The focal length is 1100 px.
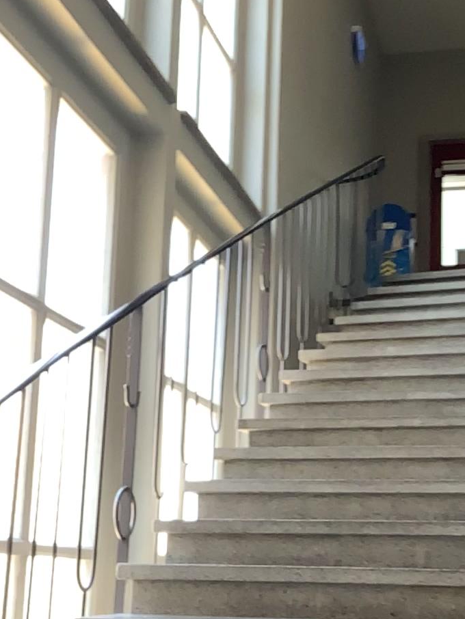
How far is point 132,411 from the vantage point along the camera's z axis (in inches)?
141

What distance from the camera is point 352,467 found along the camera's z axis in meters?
4.32

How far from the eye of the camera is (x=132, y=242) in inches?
189

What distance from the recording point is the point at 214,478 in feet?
14.5

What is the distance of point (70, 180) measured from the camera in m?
4.47

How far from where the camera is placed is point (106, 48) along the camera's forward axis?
13.9ft

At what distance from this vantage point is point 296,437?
4663 mm

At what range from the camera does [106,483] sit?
3473 millimetres

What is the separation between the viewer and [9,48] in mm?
3901
